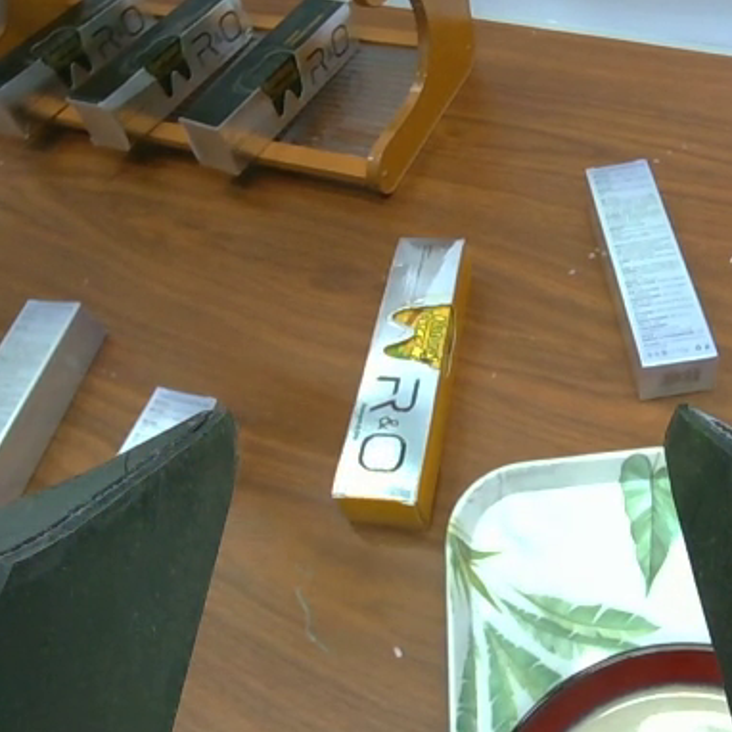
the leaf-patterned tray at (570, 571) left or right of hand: Right.
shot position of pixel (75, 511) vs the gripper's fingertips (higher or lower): Lower.
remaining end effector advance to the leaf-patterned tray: 0.076m.
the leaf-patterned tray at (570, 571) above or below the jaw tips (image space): Below.
